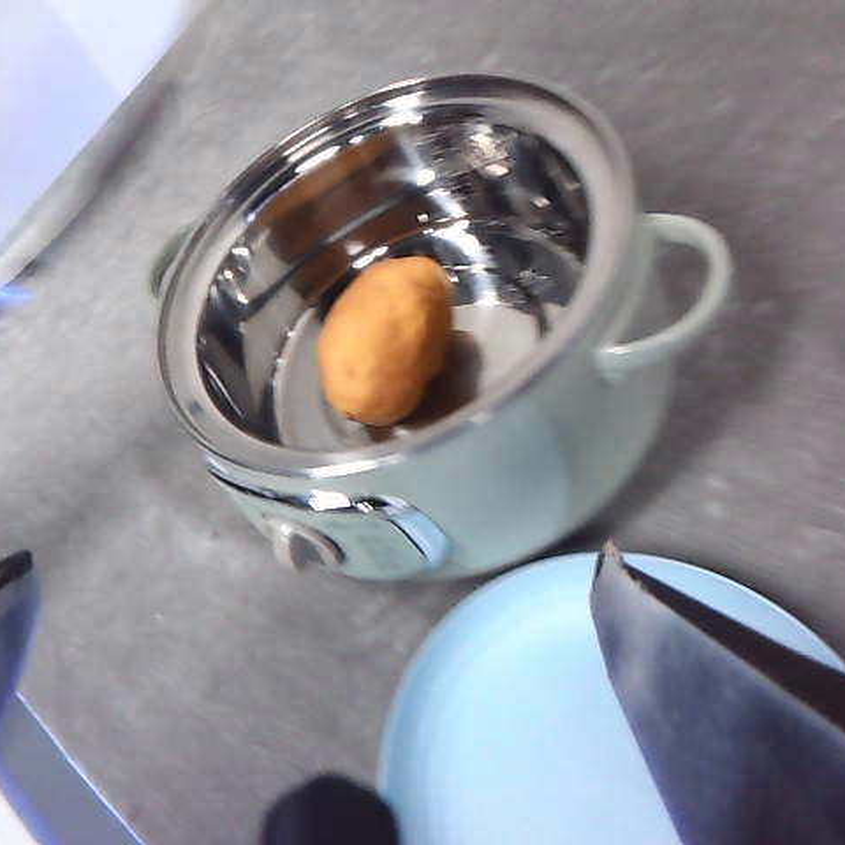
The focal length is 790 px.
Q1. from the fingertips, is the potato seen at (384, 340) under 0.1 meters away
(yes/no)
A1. no

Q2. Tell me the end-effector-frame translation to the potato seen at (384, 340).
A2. right 0.033 meters, down 0.031 meters, forward 0.258 meters

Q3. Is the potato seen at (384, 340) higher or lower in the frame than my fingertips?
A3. higher

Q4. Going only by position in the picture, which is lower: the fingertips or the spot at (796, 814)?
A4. the spot at (796, 814)

